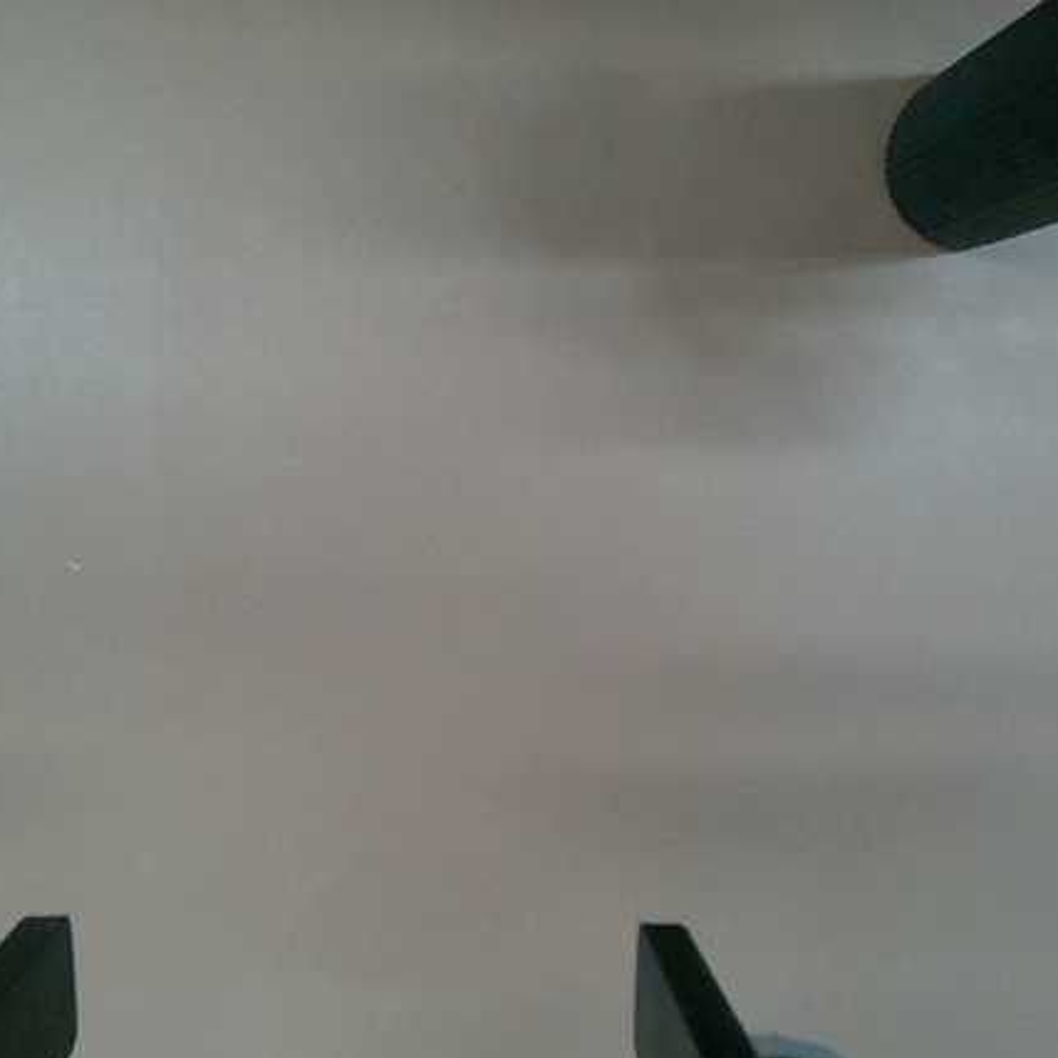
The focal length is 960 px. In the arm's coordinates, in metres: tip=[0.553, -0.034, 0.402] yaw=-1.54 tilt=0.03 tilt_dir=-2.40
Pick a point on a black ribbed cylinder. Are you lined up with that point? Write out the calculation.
Black ribbed cylinder: pixel (1051, 125)
Where the gripper would land: (390, 607)
Error right in the picture ≈ 0.275 m
Error up in the picture ≈ 0.216 m
Picture right, in the arm's axes = (cos(yaw), sin(yaw)) = (cos(-1.54), sin(-1.54)) = (0.031, -1.000)
Picture up, in the arm's axes = (-sin(yaw), cos(yaw)) = (1.000, 0.031)
Move = error right × picture right + error up × picture up = 0.275 × (0.031, -1.000) + 0.216 × (1.000, 0.031) = (0.225, -0.268) m
New position = tip + move = (0.553, -0.034) + (0.225, -0.268) = (0.778, -0.302) m
Length of the move = √(0.225² + (-0.268)²) = 0.350 m
Lined up (within 0.02 m)? 0.350 ≥ 0.02, so no
